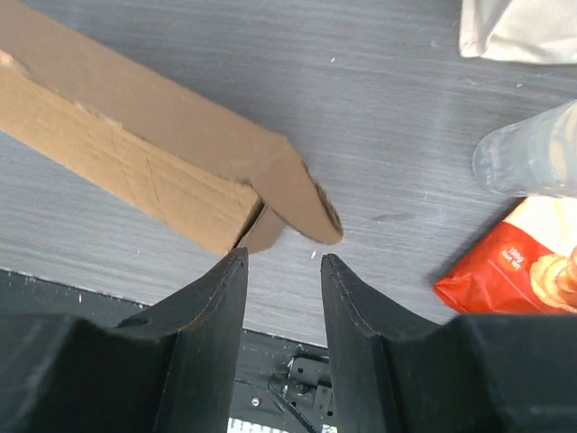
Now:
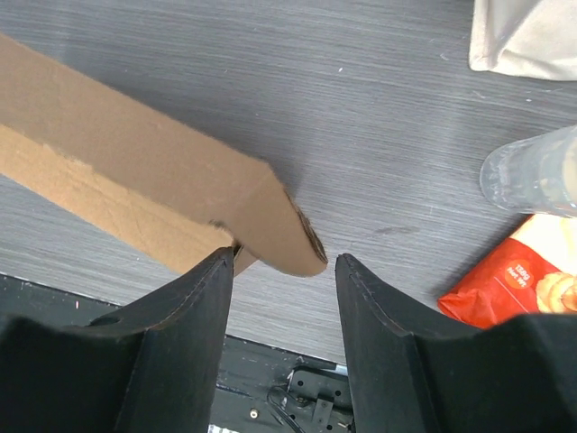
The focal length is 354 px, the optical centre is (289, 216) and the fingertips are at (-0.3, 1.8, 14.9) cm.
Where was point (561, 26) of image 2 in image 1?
[547, 9]
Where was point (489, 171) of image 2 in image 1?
[481, 156]
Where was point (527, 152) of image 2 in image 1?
[517, 135]
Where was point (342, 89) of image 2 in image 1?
[335, 79]
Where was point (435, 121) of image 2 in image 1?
[428, 108]
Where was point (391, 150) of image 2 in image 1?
[385, 138]
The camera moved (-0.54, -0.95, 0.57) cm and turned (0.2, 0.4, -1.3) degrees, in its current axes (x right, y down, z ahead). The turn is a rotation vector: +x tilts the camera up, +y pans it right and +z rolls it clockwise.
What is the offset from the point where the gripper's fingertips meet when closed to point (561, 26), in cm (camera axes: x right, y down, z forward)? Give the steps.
Match in image 1: (547, 9)
Lens distortion: small
With the camera's turn undone = (547, 9) rotated by (-0.2, -0.4, 1.3) degrees = (547, 18)
Shift in x = 547 - 561 = -14 px
Pixels from centre = 547 - 289 = 258 px
Depth = (focal length * move right - pixels from centre * move ahead) / shift = (354 * (-0.54) - 258 * 0.57) / (-14) = (-191.16 - 147.06) / (-14) = -338.22 / (-14) = 24.2 cm
Right of the camera ~ 18.8 cm
Down from the camera ~ -13.1 cm
From the fingertips = (right, down, depth) - fingertips = (18.8, -13.1, 24.2) - (-0.3, 1.8, 14.9) = (19.1, -14.9, 9.3) cm
If I closed now, would that point be between the fingertips? no
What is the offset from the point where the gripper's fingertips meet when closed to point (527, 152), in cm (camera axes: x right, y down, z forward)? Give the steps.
Match in image 1: (517, 135)
Lens distortion: small
With the camera's turn undone = (517, 135) rotated by (-0.2, -0.4, 1.3) degrees = (515, 142)
Shift in x = 515 - 527 = -12 px
Pixels from centre = 515 - 289 = 226 px
Depth = (focal length * move right - pixels from centre * move ahead) / shift = (354 * (-0.54) - 226 * 0.57) / (-12) = (-191.16 - 128.82) / (-12) = -319.98 / (-12) = 26.7 cm
Right of the camera ~ 18.2 cm
Down from the camera ~ -4.8 cm
From the fingertips = (right, down, depth) - fingertips = (18.2, -4.8, 26.7) - (-0.3, 1.8, 14.9) = (18.5, -6.6, 11.8) cm
If I closed now, would that point be between the fingertips? no
